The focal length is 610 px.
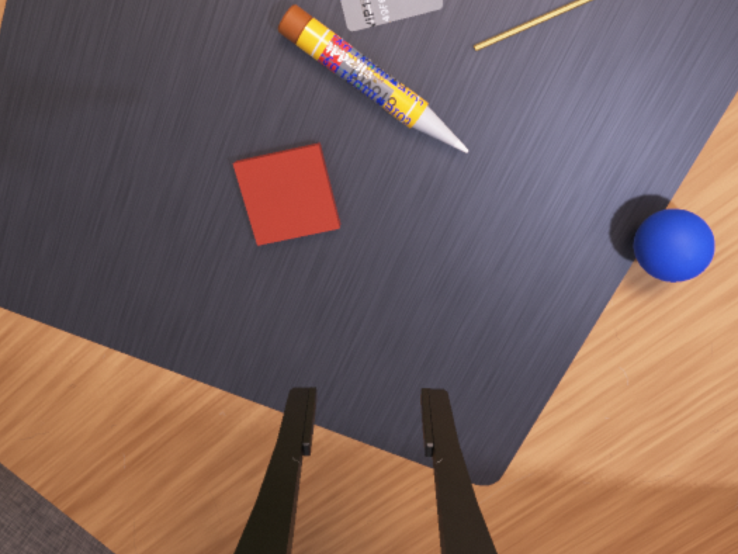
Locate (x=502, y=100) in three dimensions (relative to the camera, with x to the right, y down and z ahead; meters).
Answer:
(0.077, -0.101, 0.342)

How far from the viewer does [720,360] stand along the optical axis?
15.79 inches

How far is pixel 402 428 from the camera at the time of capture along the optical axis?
42.6 cm

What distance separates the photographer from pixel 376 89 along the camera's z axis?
12.82 inches

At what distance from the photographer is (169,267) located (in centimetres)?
38.7

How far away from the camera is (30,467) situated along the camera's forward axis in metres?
0.448

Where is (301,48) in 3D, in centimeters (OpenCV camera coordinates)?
(-3.6, -12.4, 32.4)

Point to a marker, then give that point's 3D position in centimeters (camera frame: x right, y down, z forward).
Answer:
(363, 75), at (-0.3, -10.9, 32.3)

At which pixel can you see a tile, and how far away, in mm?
(287, 194), 357 mm

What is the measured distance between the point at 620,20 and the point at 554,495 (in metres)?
0.322

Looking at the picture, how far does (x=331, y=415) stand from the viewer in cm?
42.4

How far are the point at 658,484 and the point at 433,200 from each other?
10.53 inches

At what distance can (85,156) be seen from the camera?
36.2cm

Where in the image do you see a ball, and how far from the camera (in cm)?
[674, 245], 33.0 cm

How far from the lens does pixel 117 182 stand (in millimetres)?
367
